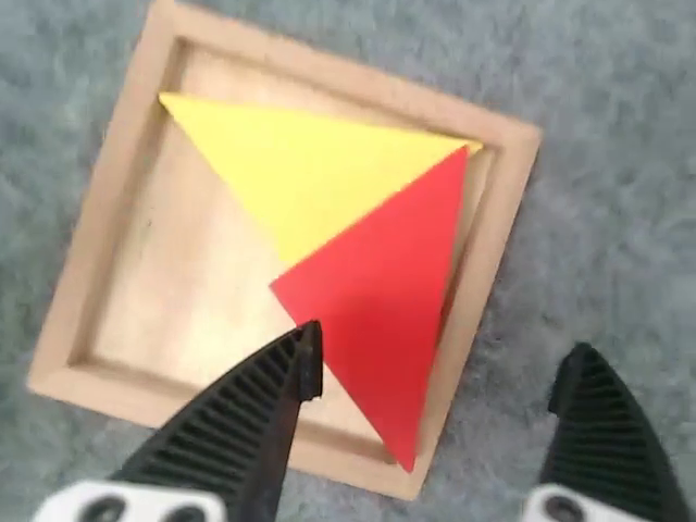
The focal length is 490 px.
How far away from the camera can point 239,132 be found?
0.490 feet

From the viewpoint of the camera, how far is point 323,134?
149mm

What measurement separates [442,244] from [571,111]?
0.063 m

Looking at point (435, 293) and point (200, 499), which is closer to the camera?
point (200, 499)

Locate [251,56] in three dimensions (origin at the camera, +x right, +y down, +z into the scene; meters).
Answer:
(-0.027, -0.059, 0.146)

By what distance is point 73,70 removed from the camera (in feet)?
0.498

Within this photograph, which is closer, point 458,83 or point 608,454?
point 608,454

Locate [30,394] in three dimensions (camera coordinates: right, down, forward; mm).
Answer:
(-97, 43, 155)

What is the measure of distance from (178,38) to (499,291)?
0.125 meters

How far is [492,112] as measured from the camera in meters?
0.150

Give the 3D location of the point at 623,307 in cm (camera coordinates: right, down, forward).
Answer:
(9.1, 1.7, 16.1)

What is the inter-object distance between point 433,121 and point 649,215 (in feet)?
0.256

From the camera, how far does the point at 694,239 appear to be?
0.162 meters

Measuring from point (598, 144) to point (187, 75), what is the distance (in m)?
0.131

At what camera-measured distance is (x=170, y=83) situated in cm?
15.0

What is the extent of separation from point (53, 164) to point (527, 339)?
15.9cm

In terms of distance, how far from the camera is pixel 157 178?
0.502 feet

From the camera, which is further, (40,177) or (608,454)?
(40,177)

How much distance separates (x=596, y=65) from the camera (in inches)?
6.24

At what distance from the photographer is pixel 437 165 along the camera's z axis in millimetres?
145

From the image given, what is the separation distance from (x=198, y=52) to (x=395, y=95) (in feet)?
0.201
